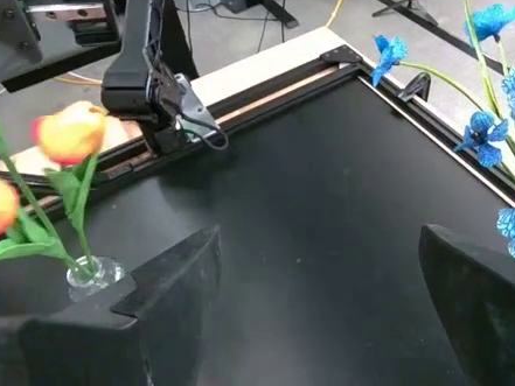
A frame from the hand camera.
Question: What translation, sideways and vertical only, points the jaws at the vase at (85, 285)?
Answer: 23.0 cm to the left and 18.8 cm down

Question: Where does the blossom at (68, 131) sit, left or right, with respect to the gripper?
Answer: left

Question: What is the current distance between the fingertips and the green leaf at (65, 182)?
Answer: roughly 22.5 cm

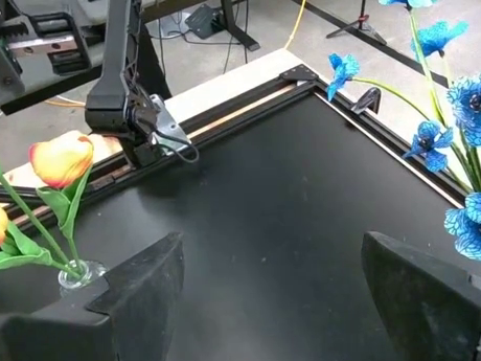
Question: What translation, sideways and vertical only, points the jaws at the blossom at (430, 140)?
Answer: 11.1 cm to the right and 0.6 cm up

